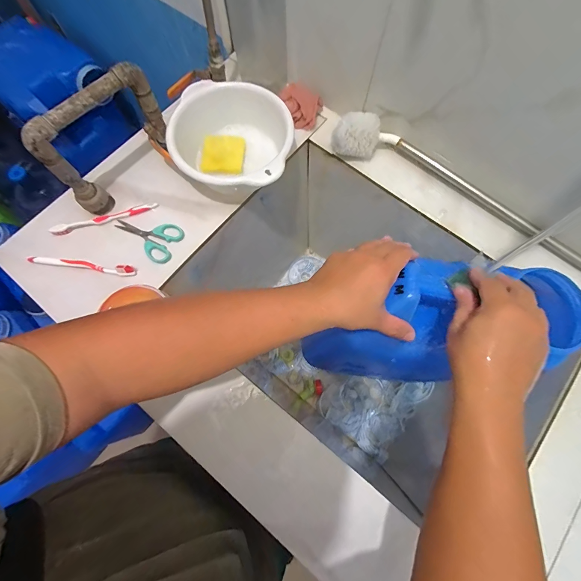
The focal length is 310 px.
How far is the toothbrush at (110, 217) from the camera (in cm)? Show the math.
Edge pixels: (50, 232), (157, 206)
Physical size across the line of sight ≈ 19.2 cm
Size in the image = √((157 - 50)² + (232 - 206)²) = 110 px
Depth = focal length × physical size / size in the image = 310 × 19.2 / 110 = 54.1 cm
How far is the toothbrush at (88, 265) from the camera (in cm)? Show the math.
Edge pixels: (27, 260), (137, 271)
Physical size across the line of sight ≈ 18.2 cm
Size in the image = √((137 - 27)² + (271 - 260)²) = 111 px
Depth = focal length × physical size / size in the image = 310 × 18.2 / 111 = 50.8 cm
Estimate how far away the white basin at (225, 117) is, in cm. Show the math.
Edge pixels: (165, 138), (294, 138)
Physical size across the line of sight ≈ 22.4 cm
Size in the image = 294 - 165 = 129 px
Depth = focal length × physical size / size in the image = 310 × 22.4 / 129 = 53.8 cm
